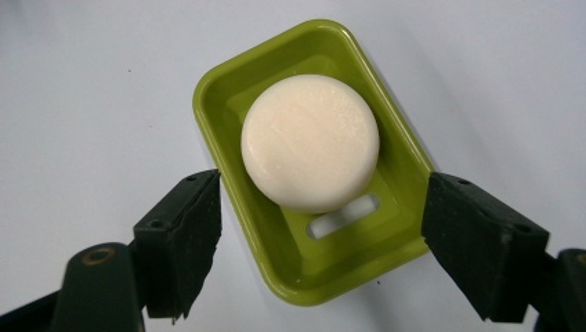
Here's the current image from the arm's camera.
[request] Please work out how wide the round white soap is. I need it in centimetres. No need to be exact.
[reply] 6
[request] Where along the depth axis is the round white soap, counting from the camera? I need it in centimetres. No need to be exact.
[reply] 13
